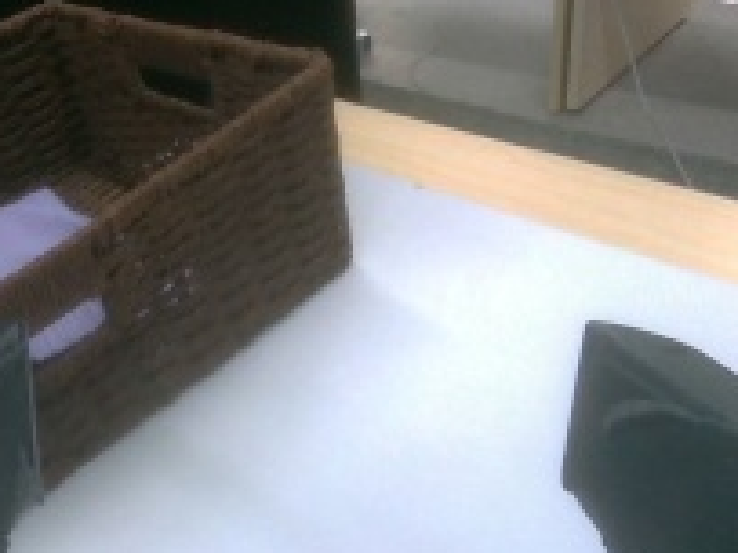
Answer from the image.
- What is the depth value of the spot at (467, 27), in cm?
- 232.8 cm
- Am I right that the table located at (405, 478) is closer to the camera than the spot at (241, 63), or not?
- yep
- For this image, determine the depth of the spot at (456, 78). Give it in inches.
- 82.5 in
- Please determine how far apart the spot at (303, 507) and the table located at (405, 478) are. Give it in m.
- 0.045 m
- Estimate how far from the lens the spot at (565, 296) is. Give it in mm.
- 419 mm
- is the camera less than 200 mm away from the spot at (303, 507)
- nope
